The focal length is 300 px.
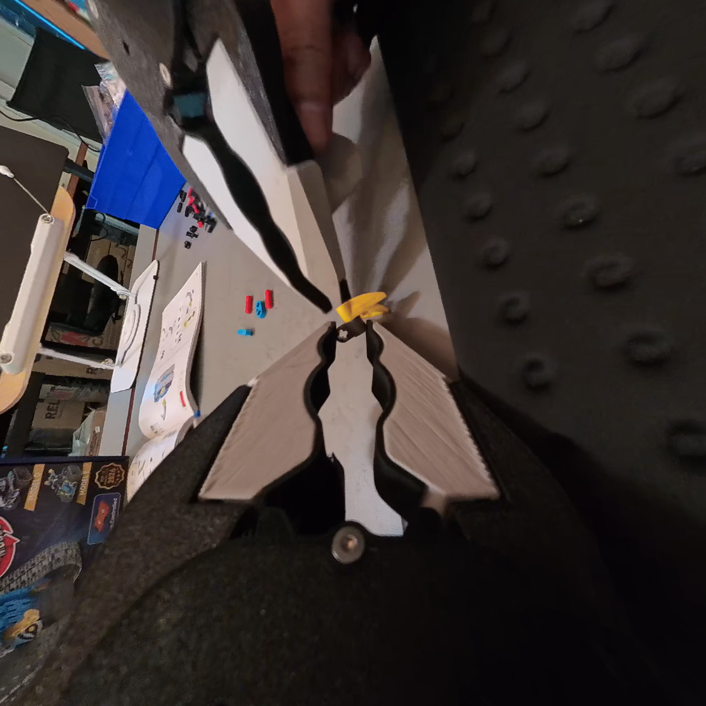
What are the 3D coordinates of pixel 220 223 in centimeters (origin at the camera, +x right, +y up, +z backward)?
(-15.5, 15.2, -34.7)

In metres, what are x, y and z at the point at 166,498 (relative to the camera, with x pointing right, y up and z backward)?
(-0.039, -0.031, -0.062)

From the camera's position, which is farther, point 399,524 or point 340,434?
point 340,434

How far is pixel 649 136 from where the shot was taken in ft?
0.260

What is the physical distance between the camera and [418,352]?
13.7 centimetres

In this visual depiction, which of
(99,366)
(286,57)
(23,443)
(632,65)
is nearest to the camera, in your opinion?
(632,65)

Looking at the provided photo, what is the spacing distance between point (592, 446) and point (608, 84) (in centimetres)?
10.5

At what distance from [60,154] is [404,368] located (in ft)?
2.036

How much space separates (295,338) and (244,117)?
0.403 ft

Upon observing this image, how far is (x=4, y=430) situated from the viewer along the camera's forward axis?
1208mm

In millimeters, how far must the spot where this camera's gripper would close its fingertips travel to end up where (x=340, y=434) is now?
59

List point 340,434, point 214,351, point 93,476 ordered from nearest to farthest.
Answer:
point 340,434, point 214,351, point 93,476

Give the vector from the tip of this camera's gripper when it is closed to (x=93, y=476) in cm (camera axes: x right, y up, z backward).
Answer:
(-32.3, -16.8, -21.6)

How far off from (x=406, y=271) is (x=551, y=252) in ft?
0.230

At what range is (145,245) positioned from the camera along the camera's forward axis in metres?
0.620

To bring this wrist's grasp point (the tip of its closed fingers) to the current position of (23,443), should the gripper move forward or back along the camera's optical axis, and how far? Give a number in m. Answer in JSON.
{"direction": "forward", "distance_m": 1.021}

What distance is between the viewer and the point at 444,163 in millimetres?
124

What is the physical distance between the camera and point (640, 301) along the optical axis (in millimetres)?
74

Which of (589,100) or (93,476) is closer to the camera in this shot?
(589,100)

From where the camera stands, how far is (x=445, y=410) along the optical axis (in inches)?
3.33

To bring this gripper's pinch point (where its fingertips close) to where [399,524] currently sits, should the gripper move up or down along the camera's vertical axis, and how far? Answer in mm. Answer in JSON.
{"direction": "down", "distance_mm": 88}

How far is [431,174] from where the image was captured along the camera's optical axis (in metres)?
0.128

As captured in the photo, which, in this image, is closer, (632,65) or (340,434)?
(632,65)

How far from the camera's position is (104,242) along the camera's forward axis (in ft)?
9.810

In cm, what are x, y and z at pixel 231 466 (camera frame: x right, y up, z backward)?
(-2.8, -2.6, -6.9)

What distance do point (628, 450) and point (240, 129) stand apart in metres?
0.156

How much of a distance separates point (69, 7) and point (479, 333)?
4.956 meters
